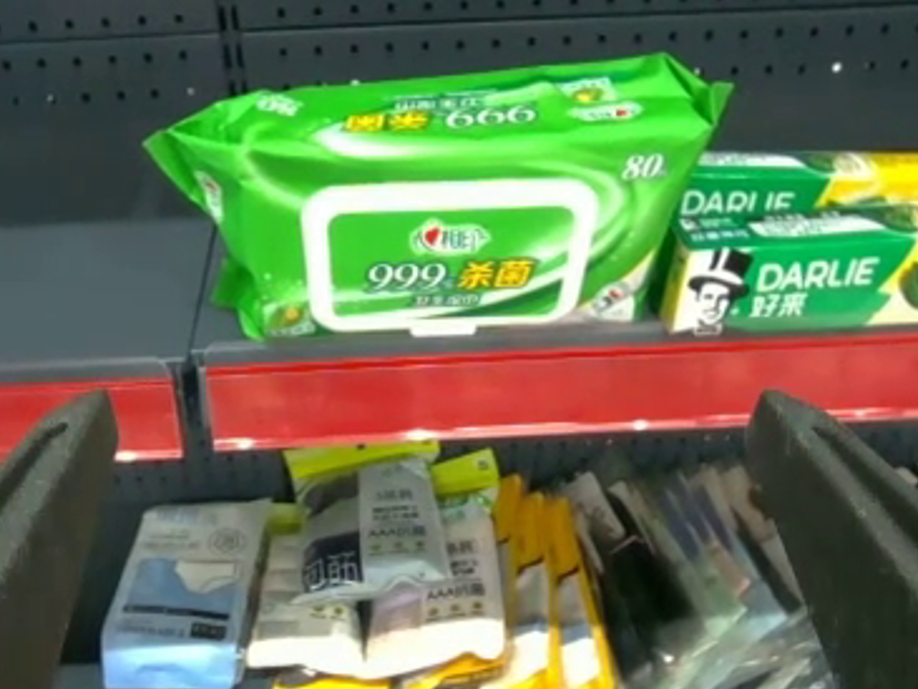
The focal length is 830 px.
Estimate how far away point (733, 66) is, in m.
0.574
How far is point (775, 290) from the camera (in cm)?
35.8
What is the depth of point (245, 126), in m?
0.319
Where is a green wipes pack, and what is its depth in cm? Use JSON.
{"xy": [443, 204], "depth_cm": 31.4}
